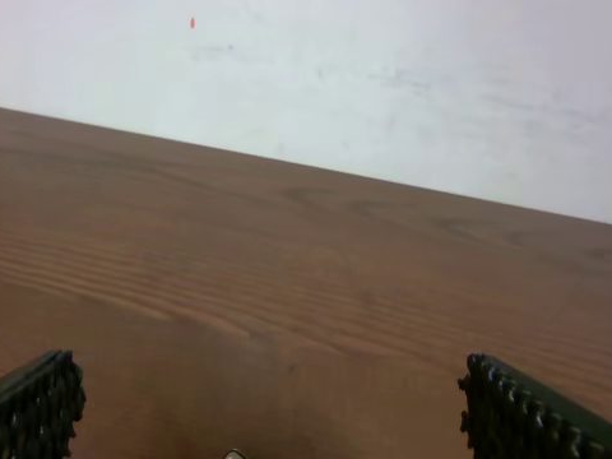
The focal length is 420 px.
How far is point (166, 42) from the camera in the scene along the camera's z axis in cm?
54.2

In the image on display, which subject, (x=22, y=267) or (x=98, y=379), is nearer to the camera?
(x=98, y=379)

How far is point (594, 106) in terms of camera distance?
0.56 metres

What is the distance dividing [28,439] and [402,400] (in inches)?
10.36

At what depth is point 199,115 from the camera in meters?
0.59

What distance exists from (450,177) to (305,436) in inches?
18.21

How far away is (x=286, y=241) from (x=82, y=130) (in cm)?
37.3

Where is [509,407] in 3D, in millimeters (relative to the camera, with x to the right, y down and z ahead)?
(41, 36, 85)

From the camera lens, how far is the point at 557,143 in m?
0.58

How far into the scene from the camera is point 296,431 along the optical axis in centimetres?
26.1

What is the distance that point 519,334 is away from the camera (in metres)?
0.38

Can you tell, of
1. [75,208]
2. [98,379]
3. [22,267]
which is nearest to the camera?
[98,379]

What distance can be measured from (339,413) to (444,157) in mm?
430

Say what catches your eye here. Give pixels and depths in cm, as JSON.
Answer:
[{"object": "white wall", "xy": [381, 77], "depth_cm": 55.1}]

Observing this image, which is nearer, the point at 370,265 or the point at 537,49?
the point at 370,265

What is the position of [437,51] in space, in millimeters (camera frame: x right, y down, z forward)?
(166, -225, 533)

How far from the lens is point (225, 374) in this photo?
28.6cm

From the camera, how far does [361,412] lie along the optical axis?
0.928 feet
